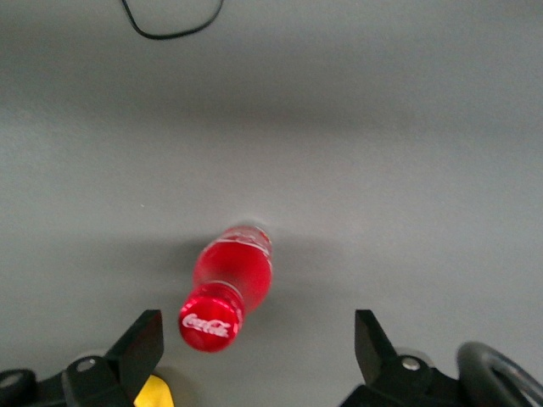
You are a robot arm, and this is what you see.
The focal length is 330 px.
more distant of the cap located at (210,323) / point (335,274) = point (335,274)
more distant of the coke bottle located at (228,284) / the lemon located at (153,394) = lemon
more distant of point (271,305) / point (58,389) = point (271,305)
the cap located at (210,323) to the coke bottle located at (228,284) dist (mm) = 20
point (465,303) distance from viewpoint (mm) = 328
point-to-point distance point (446,27)–the lemon located at (153,394) (mm) = 449
camera-to-point (260,379) distance (mm) = 328
